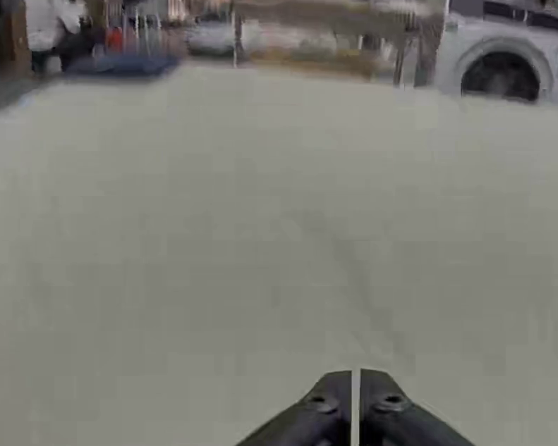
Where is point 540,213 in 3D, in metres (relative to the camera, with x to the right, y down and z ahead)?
(0.361, -0.009, 0.479)

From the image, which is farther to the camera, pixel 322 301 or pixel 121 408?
pixel 322 301

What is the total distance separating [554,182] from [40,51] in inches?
151.26

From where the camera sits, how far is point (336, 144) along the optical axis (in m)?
0.632

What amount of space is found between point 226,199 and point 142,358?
0.764 feet

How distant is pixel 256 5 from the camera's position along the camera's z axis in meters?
1.489

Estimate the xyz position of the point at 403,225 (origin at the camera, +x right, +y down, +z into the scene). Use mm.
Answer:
(145, 3, 455)

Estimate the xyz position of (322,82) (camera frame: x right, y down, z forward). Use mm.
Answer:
(99, -338, 925)

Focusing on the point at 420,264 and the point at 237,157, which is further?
the point at 237,157

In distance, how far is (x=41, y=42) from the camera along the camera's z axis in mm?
2970

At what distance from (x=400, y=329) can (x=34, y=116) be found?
73.8 centimetres

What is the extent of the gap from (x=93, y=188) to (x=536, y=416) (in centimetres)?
53.4

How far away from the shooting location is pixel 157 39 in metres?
4.126

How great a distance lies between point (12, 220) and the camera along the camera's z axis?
1.382ft

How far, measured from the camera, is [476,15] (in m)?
1.237

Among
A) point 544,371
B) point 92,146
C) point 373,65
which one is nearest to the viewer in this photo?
point 544,371

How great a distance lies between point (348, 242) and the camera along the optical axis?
426mm

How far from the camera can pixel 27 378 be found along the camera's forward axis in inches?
10.50

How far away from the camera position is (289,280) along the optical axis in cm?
37.5

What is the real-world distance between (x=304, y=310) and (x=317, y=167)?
0.875ft

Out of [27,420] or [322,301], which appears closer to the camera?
[27,420]

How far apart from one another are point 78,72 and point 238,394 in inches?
34.98

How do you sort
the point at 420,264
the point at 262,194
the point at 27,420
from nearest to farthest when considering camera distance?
the point at 27,420, the point at 420,264, the point at 262,194
